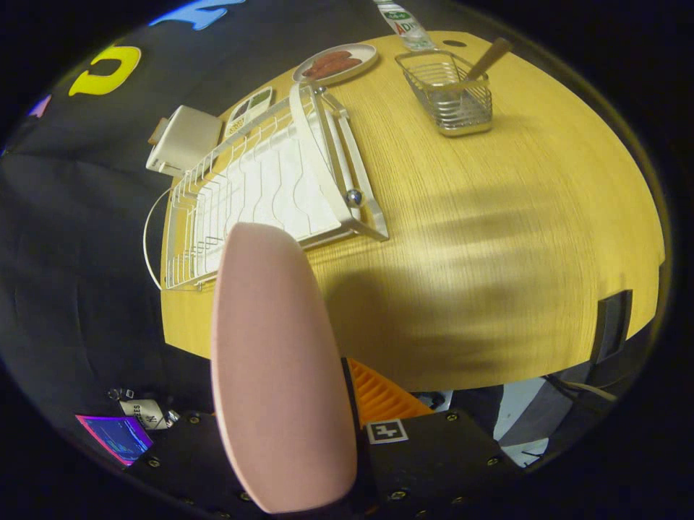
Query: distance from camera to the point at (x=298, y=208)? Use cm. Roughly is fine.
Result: Approx. 29 centimeters.
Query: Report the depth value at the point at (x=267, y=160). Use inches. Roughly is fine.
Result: Approx. 14 inches.
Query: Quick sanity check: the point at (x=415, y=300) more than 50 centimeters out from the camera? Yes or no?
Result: No.
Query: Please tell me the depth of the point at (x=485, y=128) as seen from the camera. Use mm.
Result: Approx. 188 millimeters.
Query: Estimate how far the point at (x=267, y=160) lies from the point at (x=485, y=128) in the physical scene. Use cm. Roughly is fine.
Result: Approx. 33 centimeters.
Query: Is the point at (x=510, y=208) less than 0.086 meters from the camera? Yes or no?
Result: No.
